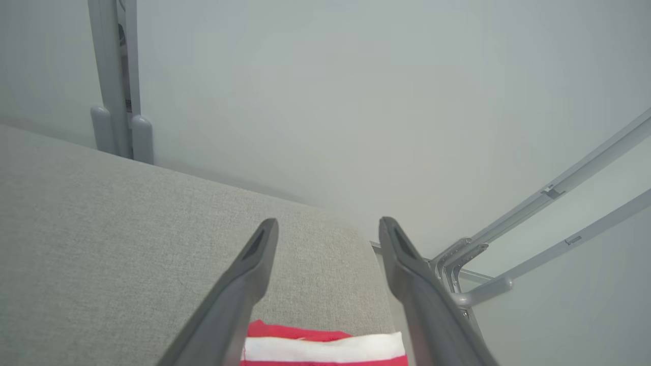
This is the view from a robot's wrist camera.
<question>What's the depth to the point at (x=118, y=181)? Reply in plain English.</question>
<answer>Approximately 27.8 cm.</answer>
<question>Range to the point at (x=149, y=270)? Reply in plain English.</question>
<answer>Around 23.3 cm.</answer>
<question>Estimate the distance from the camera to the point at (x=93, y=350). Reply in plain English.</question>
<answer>The point at (x=93, y=350) sits about 18.0 cm away.</answer>
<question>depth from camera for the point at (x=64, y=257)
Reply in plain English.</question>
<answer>That's 20.7 cm.</answer>
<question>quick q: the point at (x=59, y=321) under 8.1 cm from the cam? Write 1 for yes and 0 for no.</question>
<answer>0</answer>
